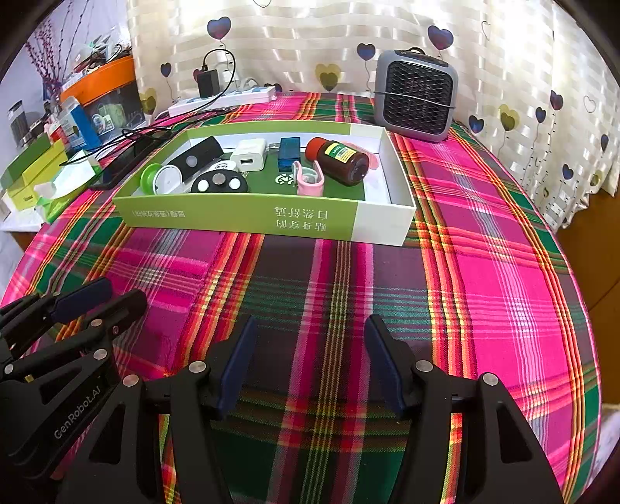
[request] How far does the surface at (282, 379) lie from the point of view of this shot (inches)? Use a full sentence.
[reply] From the lens, the surface at (282, 379) is about 4.2 inches away.
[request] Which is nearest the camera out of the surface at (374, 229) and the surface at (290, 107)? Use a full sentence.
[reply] Checking the surface at (374, 229) against the surface at (290, 107), the one with less depth is the surface at (374, 229).
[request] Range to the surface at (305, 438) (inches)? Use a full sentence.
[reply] The z-distance from the camera to the surface at (305, 438) is 3.4 inches.
